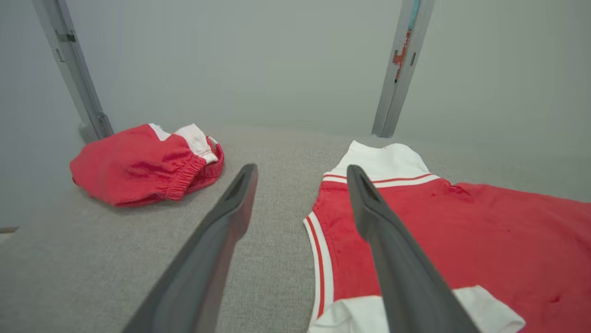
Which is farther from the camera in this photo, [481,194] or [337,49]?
[337,49]

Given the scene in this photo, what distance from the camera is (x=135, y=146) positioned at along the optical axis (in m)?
0.277

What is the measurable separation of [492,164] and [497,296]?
27.3 cm

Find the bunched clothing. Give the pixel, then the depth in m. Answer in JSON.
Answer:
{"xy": [143, 163], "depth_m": 0.253}

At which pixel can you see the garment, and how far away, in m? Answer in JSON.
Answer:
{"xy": [461, 241], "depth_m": 0.229}

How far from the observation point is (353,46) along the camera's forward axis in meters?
0.622

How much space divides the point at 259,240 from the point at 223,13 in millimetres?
629

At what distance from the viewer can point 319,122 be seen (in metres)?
0.747

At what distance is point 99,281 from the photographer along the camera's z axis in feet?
0.608

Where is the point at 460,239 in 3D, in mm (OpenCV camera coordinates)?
(174, 83, 231)

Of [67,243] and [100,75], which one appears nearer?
[67,243]

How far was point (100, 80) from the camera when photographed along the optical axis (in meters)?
0.723

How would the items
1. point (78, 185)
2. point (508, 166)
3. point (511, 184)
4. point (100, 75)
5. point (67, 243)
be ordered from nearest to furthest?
point (67, 243), point (78, 185), point (511, 184), point (508, 166), point (100, 75)

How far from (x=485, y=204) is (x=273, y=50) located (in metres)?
0.599

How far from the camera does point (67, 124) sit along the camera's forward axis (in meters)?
0.627

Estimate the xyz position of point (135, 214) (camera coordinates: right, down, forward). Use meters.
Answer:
(-0.174, 0.060, 0.245)

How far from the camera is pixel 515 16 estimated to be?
0.549 m

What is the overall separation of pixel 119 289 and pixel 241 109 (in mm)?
625

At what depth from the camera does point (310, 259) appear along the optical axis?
0.686 ft
